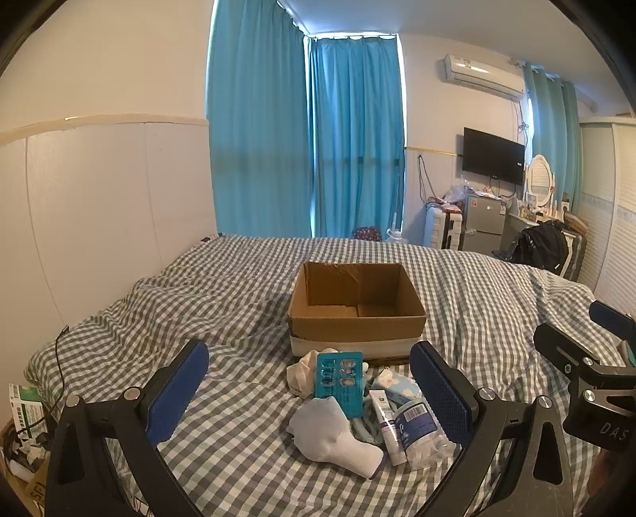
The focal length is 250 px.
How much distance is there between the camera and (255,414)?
283 millimetres

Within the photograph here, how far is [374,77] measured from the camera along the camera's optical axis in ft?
5.920

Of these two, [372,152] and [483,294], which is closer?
[483,294]

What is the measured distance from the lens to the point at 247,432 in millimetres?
241

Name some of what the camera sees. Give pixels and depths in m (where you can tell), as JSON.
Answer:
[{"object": "teal pill card", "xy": [339, 381], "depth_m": 0.314}, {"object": "white headboard wall", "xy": [99, 219]}, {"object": "crumpled white cloth", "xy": [300, 372], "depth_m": 0.347}, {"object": "blue tissue pack", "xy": [399, 385], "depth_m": 0.314}, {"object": "clear plastic jar", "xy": [419, 432]}, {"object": "white tube", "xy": [388, 426], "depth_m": 0.257}]

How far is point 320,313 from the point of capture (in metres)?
0.526

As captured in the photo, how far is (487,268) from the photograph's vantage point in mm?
610

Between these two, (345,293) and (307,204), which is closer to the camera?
(345,293)

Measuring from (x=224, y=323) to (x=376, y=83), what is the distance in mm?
2545

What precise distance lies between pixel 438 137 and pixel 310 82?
4.488ft

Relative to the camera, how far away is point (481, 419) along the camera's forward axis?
51mm

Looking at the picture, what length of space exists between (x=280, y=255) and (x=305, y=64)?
2.234 metres

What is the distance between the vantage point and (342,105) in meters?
2.016

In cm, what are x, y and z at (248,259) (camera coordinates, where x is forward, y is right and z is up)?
(76.7, -19.2, 4.1)

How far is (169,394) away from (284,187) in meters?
1.805

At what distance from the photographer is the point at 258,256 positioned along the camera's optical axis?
2.543 feet

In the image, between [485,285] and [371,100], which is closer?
[485,285]

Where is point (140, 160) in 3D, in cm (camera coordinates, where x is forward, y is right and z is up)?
(53.2, -48.8, 32.2)
